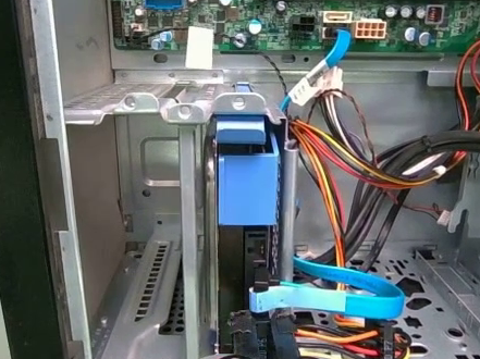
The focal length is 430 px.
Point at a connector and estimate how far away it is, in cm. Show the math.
Location: (366, 28)
Edge pixels: (353, 29), (385, 29)
Apparent span = 385 - 353 = 32 px
Physical span ~ 2.0 cm
Depth = focal length * physical span / apparent span = 430 * 2.0 / 32 = 26.9 cm
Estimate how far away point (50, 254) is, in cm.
14.5
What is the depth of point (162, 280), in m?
0.263
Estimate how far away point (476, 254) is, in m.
0.303
